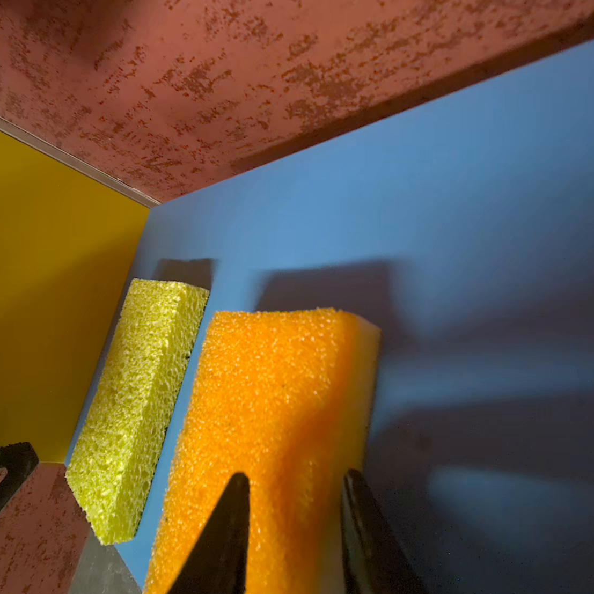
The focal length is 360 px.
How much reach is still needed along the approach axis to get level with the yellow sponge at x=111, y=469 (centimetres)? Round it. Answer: That'd be 6 centimetres.
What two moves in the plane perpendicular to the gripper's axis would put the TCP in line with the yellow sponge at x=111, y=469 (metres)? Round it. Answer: Move the gripper 0.09 metres to the left and 0.07 metres down.
